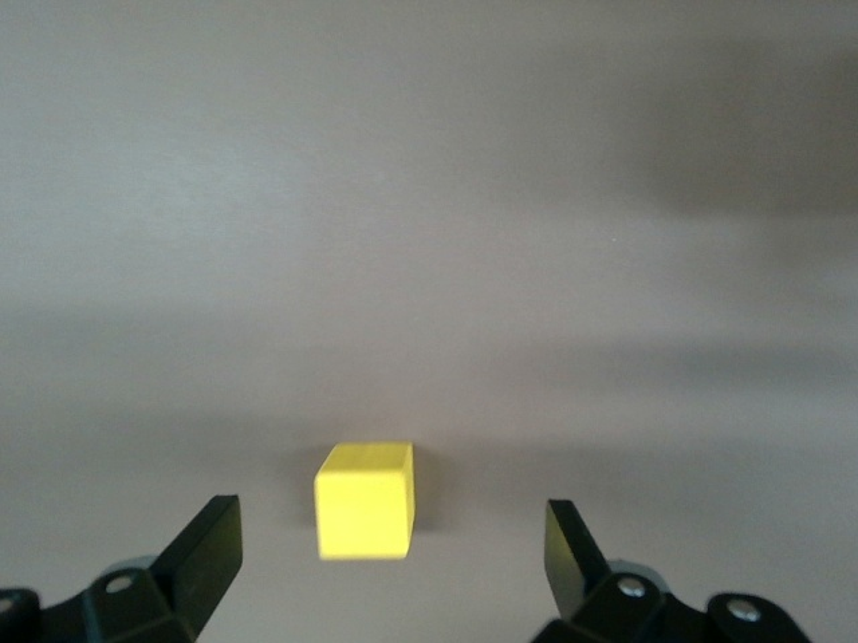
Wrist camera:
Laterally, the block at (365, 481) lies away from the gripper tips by 25 mm to the left.
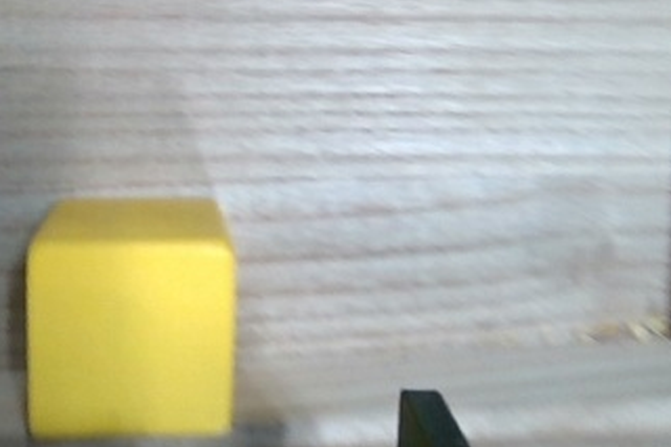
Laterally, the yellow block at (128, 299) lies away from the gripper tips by 11 mm to the left.
